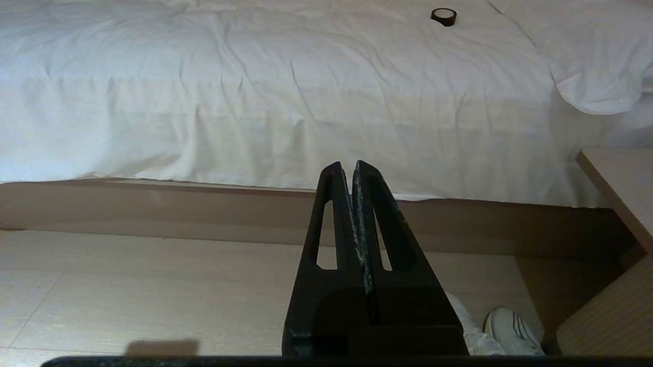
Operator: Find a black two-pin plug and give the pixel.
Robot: This image doesn't seem to have a black two-pin plug in it.
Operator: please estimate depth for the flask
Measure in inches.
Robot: I can't tell, because I don't see any flask.
Operator: Camera distance of the surface at <127, 198> in inches?
Robot: 34.4 in
Operator: Report the depth value at the surface at <432, 33>. Measure in inches.
Robot: 26.3 in
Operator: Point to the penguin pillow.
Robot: I don't see the penguin pillow anywhere in the frame.
